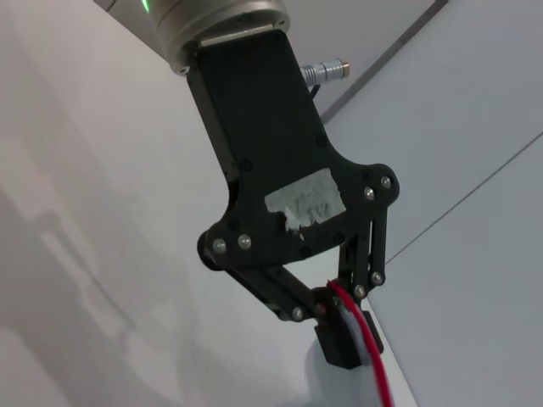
Q1. What is the direct line distance between the spot at 25,25 and the spot at 456,365, in centimetres? Digits only.
A1. 58.2

Q2. What's the depth to the spot at 315,128, in centimetres? Digits only.
A2. 20.8

Q3. what is distance between the spot at 94,248 and the spot at 36,348
(in centimetres) Digits only.
A3. 8.8

Q4. quick q: the spot at 456,365 under 120 cm from the cam?
A4. yes

Q5. depth of the spot at 25,25
(in centimetres) Digits only.
A5. 45.8

Q6. distance camera the spot at 36,348
(in centimetres) Digits only.
A6. 25.7

Q7. Say the depth of the spot at 94,248. (in centimetres) Digits only.
A7. 33.4

